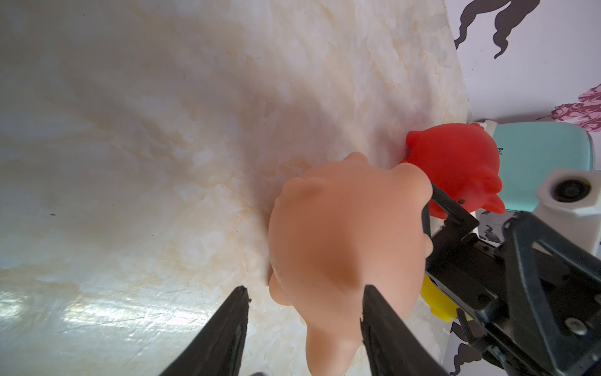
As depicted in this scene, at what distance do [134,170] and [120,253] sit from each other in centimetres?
4.3

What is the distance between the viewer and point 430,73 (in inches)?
13.38

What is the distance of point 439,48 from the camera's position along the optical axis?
0.35 meters

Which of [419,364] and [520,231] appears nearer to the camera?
[419,364]

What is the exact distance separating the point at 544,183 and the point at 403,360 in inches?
8.82

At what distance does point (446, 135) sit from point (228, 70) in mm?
262

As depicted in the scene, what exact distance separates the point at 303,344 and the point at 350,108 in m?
0.23

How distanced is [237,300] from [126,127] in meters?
0.10

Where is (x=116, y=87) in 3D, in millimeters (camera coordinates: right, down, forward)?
(-93, -44, 105)

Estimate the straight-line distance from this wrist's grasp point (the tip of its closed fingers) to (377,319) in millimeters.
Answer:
33

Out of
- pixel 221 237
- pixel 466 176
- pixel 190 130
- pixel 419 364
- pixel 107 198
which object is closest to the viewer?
pixel 419 364

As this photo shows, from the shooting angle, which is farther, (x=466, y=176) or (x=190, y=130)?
(x=466, y=176)

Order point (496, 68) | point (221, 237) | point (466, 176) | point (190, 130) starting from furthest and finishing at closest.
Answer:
1. point (496, 68)
2. point (466, 176)
3. point (221, 237)
4. point (190, 130)

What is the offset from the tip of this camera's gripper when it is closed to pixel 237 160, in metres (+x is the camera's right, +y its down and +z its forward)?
(-0.047, -0.064, 0.054)

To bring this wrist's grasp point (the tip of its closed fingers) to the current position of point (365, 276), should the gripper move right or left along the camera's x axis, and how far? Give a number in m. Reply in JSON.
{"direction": "right", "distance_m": 0.031}

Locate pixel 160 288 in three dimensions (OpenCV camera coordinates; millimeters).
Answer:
(-87, 62, 128)

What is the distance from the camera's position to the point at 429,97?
0.35 meters

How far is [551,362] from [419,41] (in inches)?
13.32

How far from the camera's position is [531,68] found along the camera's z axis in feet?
1.42

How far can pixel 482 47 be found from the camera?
426 mm

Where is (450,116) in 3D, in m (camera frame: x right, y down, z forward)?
(0.296, -0.120, 0.422)

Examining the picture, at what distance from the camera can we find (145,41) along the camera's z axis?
0.11 metres

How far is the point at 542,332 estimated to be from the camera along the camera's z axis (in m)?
0.11

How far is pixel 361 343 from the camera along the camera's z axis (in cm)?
11.6

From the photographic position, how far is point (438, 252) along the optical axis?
203 mm

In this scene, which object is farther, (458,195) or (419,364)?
(458,195)

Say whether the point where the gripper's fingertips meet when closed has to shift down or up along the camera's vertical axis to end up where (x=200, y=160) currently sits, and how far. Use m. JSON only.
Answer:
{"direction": "up", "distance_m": 0.062}
